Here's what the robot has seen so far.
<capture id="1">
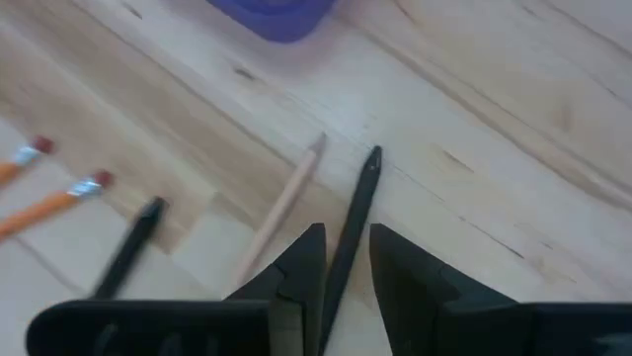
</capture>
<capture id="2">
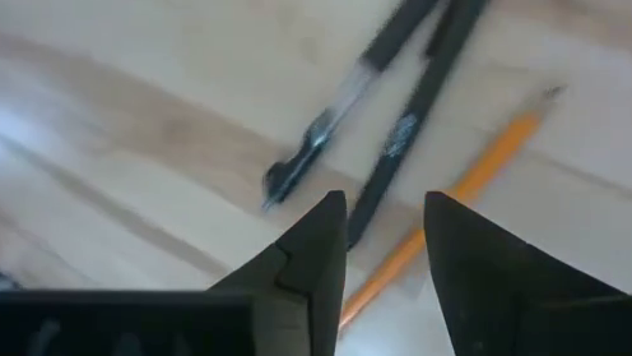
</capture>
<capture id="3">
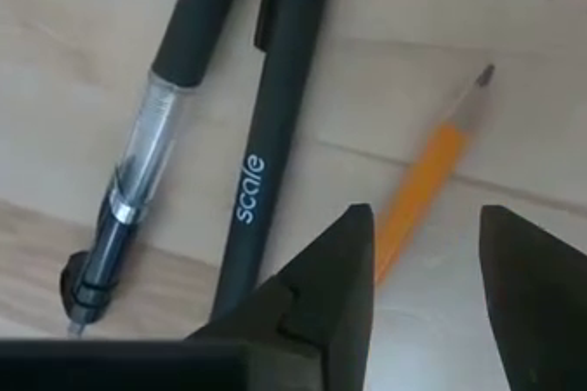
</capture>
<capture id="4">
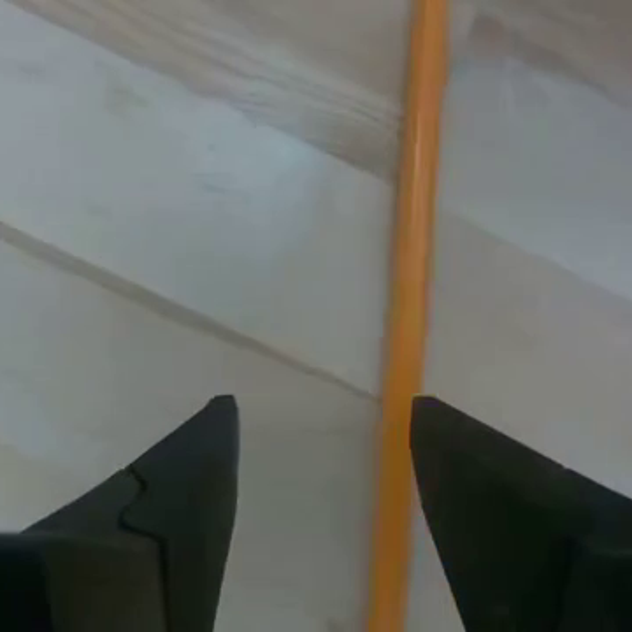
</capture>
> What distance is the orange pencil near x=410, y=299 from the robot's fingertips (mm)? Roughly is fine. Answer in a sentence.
The distance from the fingertips to the orange pencil near x=410, y=299 is 34mm.
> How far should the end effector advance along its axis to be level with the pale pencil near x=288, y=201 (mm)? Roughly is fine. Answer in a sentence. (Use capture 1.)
Along the tool axis, the pale pencil near x=288, y=201 sits beyond the tool tip by 59mm.
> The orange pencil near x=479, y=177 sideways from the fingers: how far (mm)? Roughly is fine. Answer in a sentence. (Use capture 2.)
The lateral move that lines the hand up with the orange pencil near x=479, y=177 is 43mm right.
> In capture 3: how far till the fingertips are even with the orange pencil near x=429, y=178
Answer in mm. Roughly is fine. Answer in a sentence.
Counting only the direction the gripper points, the orange pencil near x=429, y=178 is ahead of the jaw tips by 17mm.
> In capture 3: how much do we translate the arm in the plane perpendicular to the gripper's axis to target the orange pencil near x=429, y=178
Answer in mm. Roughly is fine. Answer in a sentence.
The end effector points straight at the orange pencil near x=429, y=178 after shifting 2mm right and 1mm up.
